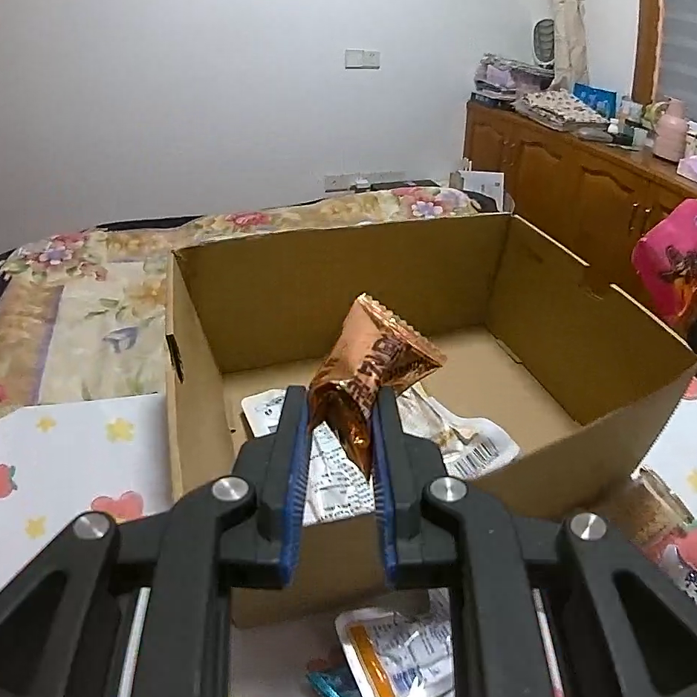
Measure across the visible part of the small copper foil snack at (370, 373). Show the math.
Actual size: about 3.8 cm
Opposite edges: (334, 431), (404, 322)
Size in pixels = sqrt((404 - 334)^2 + (431 - 322)^2) = 130 px
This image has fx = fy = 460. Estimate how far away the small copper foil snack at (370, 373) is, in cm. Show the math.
Distance from the camera = focal length * actual size / size in pixels = 460 * 3.8 / 130 = 13.4 cm
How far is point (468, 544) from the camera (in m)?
0.060
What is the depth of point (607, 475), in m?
0.247
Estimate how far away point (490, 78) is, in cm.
200.0
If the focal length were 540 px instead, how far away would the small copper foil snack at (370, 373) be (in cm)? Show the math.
Distance from the camera = focal length * actual size / size in pixels = 540 * 3.8 / 130 = 15.8 cm
